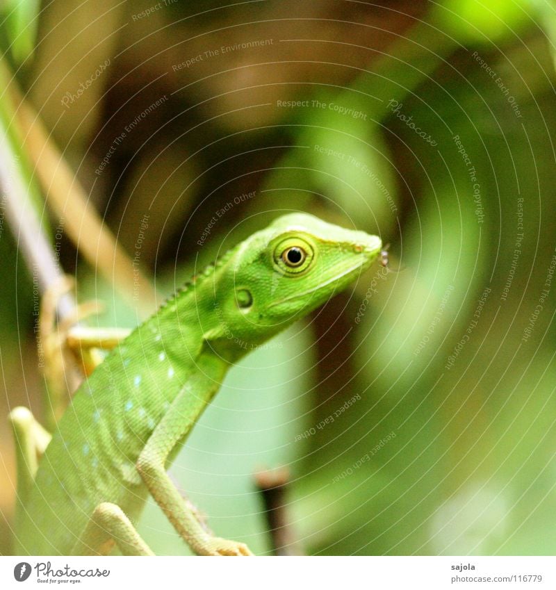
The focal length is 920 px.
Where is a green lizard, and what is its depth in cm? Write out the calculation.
Pixel: (169, 391)
Endpoints: (21, 552), (324, 224)
Apparent size = √((324 - 21)² + (552 - 224)²) = 447 px
Real size ≈ 7.9 cm
Depth = focal length · real size / apparent size = 920 · 7.9 / 447 = 16.3 cm
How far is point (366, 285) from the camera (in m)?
0.192
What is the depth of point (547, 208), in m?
0.188
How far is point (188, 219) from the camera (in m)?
0.192
